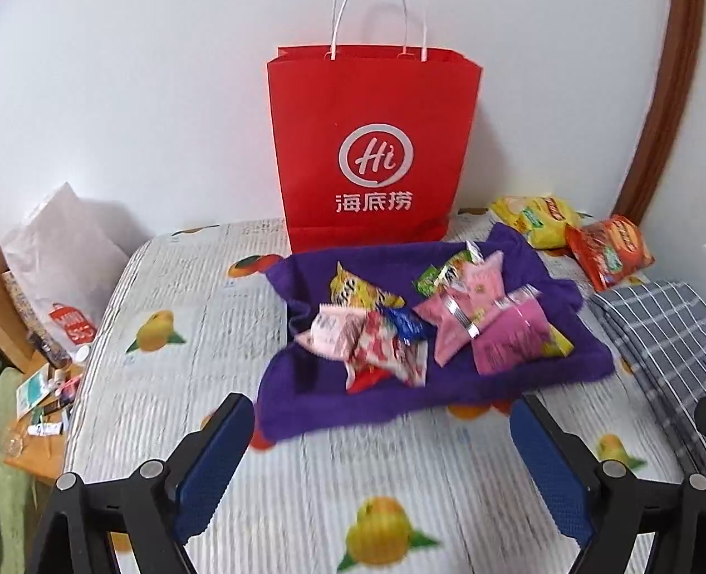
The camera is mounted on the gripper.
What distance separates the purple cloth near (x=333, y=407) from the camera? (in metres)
0.282 metres.
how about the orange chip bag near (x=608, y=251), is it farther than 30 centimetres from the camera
Yes.
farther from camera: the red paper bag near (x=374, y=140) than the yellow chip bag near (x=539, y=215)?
No.
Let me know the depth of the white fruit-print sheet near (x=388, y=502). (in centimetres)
24.4 centimetres.
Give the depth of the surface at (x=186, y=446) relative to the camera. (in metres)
0.077 metres.
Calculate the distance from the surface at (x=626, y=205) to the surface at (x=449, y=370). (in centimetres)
61.9 centimetres.
